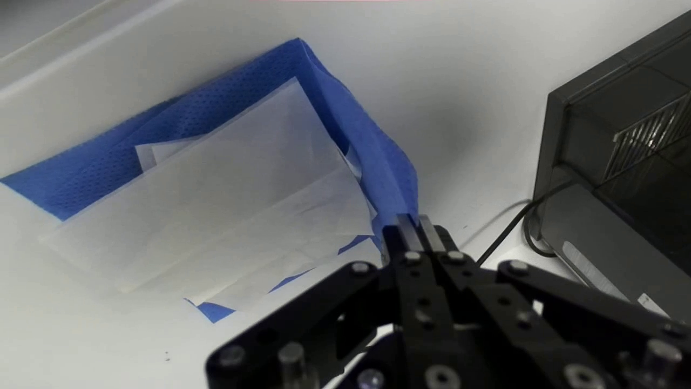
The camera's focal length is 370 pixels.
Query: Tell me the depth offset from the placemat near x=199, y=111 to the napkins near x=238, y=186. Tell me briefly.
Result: Close to 0.048 m.
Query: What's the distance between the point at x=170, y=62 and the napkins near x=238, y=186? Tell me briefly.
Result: I get 0.099 m.
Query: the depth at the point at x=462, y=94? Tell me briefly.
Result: Looks like 0.318 m.
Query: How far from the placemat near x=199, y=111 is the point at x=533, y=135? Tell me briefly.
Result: That's roughly 0.349 m.
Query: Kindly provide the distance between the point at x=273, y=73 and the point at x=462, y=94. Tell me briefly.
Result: Around 0.172 m.
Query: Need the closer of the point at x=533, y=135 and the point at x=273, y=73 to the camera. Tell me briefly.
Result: The point at x=273, y=73, by the look of it.
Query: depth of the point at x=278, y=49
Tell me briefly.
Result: Its depth is about 0.222 m.
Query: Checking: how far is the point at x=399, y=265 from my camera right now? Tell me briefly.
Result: It's about 0.119 m away.
